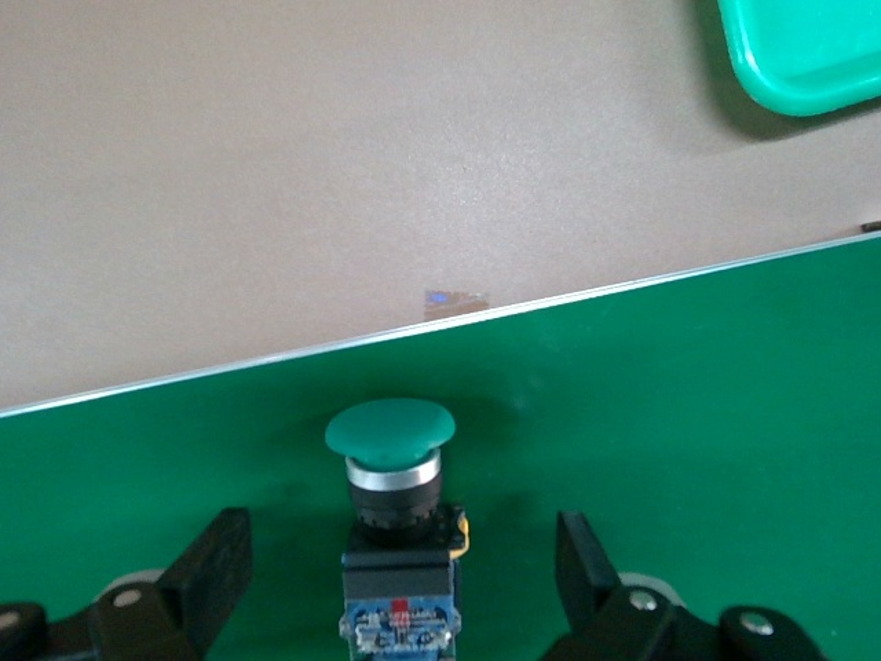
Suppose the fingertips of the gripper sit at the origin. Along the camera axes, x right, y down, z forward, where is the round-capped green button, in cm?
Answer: [-0.6, -2.9, -0.4]
